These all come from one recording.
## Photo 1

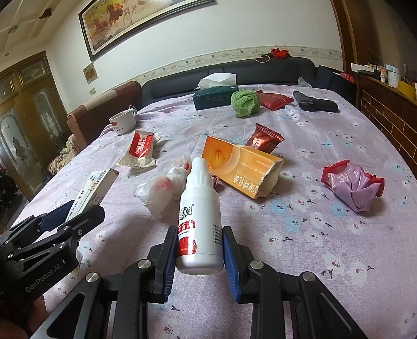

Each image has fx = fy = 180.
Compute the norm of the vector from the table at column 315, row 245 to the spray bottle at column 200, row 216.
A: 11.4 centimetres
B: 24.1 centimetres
A
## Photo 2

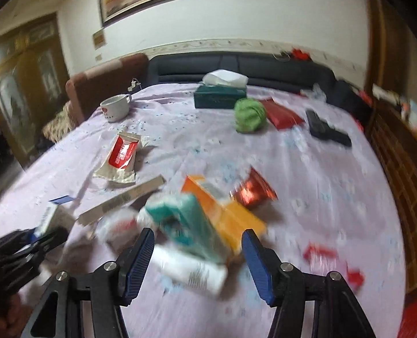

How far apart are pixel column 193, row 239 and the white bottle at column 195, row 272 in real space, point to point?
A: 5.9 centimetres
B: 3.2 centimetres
B
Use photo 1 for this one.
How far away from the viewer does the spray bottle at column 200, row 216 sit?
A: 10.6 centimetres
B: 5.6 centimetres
A
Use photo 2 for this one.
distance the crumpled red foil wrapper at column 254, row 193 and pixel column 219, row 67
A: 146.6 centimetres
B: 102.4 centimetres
A
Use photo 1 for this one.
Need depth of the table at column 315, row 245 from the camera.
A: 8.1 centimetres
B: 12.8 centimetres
B
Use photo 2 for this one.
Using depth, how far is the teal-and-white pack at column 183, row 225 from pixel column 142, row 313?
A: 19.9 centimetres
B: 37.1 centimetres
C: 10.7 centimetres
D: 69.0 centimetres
C
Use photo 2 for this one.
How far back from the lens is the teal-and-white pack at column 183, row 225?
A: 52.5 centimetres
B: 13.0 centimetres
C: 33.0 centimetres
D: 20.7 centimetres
B
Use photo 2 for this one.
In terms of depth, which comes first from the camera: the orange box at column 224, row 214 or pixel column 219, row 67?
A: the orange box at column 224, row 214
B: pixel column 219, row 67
A
